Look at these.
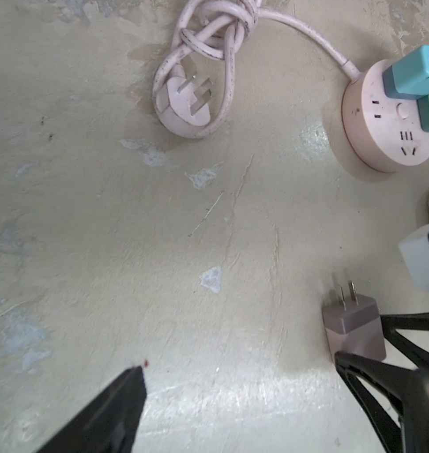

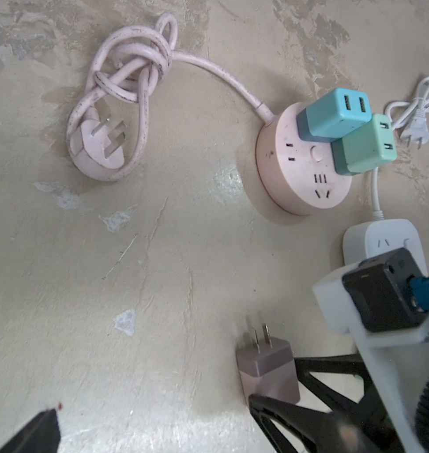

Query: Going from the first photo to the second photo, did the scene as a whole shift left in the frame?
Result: yes
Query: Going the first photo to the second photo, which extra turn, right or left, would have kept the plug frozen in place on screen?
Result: left
